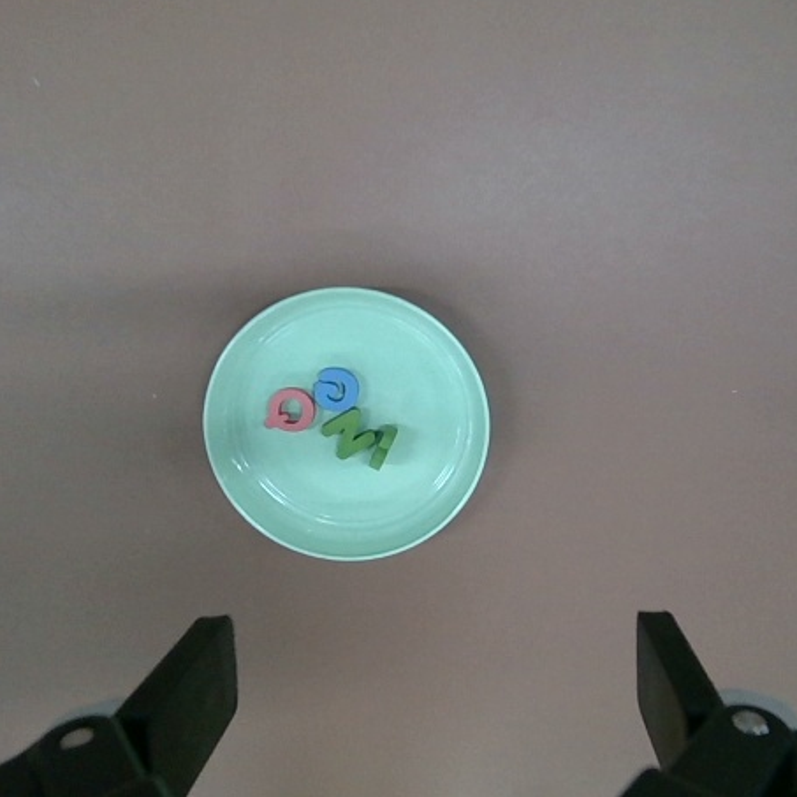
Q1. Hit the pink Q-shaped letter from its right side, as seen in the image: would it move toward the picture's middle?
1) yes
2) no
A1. 2) no

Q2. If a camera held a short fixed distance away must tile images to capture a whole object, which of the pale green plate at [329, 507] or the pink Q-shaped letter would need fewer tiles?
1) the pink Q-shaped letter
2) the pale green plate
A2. 1) the pink Q-shaped letter

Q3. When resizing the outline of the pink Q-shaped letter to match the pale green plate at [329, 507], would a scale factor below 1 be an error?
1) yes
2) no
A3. 1) yes

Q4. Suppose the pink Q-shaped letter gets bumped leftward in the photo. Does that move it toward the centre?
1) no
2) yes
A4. 1) no

